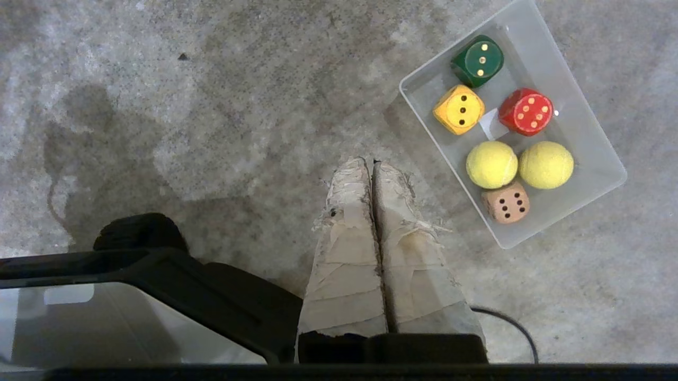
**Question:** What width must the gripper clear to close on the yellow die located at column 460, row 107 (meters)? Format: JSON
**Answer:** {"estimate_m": 0.055}

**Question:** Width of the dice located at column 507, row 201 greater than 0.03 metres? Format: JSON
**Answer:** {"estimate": true}

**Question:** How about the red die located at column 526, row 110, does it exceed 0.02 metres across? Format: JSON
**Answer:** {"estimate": true}

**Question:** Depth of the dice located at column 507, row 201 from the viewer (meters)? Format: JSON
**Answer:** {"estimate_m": 0.459}

